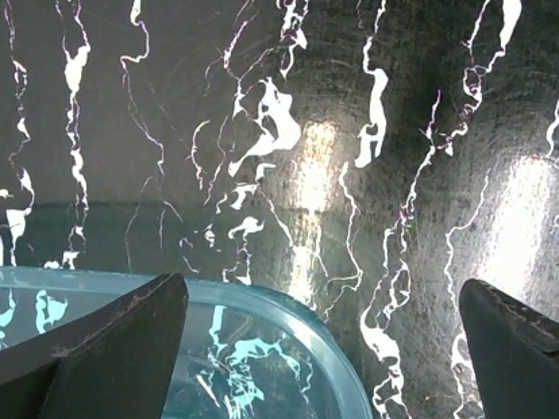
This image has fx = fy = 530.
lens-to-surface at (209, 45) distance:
11.7 in
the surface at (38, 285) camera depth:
10.7 in
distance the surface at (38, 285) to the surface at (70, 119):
4.3 in
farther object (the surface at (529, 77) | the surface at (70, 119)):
the surface at (70, 119)
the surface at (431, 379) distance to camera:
11.8 in
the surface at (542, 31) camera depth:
9.7 in
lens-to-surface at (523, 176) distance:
10.4 in
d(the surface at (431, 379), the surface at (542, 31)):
7.8 in
